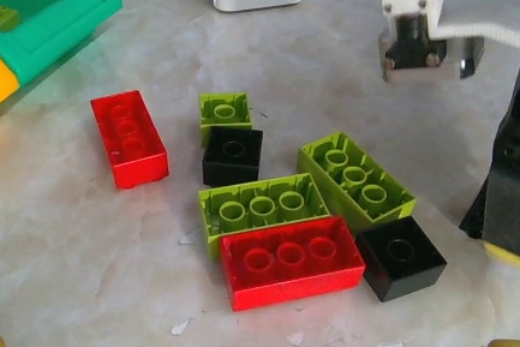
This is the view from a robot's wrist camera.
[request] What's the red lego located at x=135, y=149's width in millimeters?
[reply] 32 millimetres
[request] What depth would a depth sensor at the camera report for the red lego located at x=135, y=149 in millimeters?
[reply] 277 millimetres
